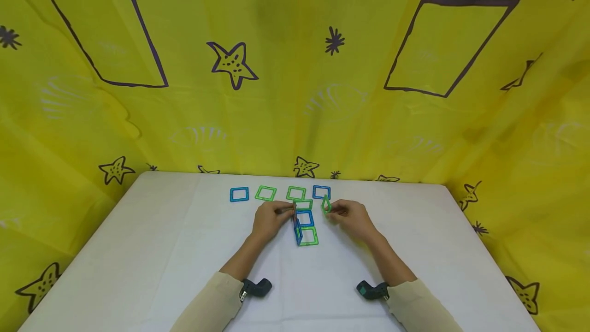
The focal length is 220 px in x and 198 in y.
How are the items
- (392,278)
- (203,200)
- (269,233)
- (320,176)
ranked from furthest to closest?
(320,176)
(203,200)
(269,233)
(392,278)

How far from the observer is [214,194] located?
65.7 centimetres

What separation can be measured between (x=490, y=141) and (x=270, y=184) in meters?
0.615

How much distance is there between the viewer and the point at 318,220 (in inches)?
23.48

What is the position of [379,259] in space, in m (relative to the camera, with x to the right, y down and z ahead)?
(0.180, 0.211, 0.446)

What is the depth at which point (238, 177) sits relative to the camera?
71.3 cm

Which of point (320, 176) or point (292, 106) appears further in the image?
point (320, 176)

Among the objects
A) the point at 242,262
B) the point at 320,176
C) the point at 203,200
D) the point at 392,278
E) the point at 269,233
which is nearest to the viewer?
the point at 392,278

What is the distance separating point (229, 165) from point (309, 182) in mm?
263

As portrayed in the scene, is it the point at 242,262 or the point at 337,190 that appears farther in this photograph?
the point at 337,190

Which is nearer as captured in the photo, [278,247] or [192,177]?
[278,247]

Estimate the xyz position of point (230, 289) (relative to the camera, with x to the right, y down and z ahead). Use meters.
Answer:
(-0.114, 0.255, 0.408)

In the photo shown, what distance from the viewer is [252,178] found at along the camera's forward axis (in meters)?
0.714

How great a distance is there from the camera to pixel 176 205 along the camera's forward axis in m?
0.624

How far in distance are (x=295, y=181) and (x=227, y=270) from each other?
0.344 metres

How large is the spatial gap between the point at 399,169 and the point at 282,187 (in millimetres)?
368

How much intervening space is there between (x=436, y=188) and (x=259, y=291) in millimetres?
625

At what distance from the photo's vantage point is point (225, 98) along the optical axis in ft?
1.662

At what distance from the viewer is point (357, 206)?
513mm

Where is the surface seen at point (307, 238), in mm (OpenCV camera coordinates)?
(40, 206, 557)

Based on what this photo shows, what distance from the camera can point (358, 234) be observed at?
48.3 cm

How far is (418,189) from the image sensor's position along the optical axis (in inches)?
27.40

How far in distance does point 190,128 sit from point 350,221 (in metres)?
0.474
